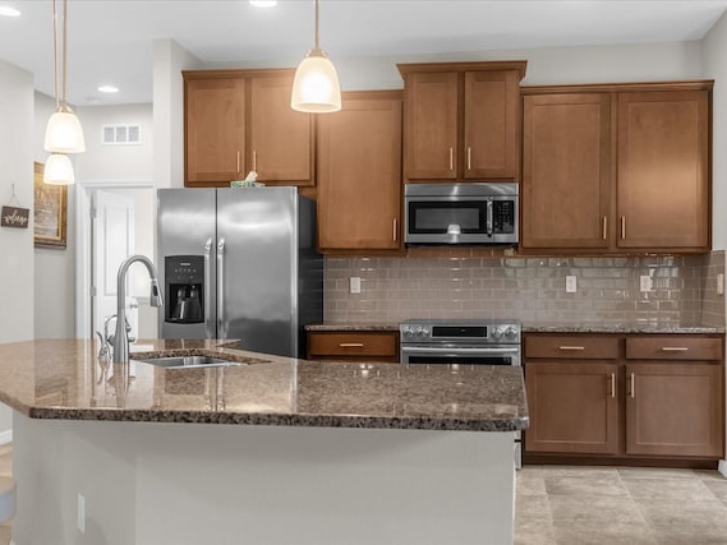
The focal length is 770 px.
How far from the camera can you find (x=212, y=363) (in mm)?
3208

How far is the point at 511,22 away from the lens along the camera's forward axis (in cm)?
463

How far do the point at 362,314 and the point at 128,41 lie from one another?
2.40 metres

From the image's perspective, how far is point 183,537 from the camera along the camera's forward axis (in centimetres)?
214

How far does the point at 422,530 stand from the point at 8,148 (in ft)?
15.0

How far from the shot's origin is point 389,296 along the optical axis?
5372 mm

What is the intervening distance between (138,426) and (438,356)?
9.01 feet

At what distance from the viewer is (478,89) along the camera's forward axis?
485cm

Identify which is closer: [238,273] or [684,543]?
[684,543]

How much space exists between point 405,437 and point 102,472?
969 millimetres

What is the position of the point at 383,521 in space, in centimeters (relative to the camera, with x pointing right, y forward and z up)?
(5, 204, -66)

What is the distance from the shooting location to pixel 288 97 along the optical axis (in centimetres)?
509

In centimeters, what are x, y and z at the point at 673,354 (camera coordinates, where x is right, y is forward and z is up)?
(186, 455, -49)

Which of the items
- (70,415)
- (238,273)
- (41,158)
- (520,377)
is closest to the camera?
(70,415)

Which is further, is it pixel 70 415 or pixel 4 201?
pixel 4 201

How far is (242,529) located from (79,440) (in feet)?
2.27

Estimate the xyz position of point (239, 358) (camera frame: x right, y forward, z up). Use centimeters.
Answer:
(-49, 302, -34)

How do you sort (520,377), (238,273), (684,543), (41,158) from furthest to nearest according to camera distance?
(41,158) > (238,273) > (684,543) > (520,377)

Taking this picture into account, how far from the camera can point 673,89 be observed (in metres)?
4.77

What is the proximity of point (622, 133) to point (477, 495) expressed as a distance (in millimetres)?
3459

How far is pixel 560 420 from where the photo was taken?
15.2 feet

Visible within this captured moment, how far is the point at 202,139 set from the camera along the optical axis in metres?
5.18

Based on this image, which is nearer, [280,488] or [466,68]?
[280,488]
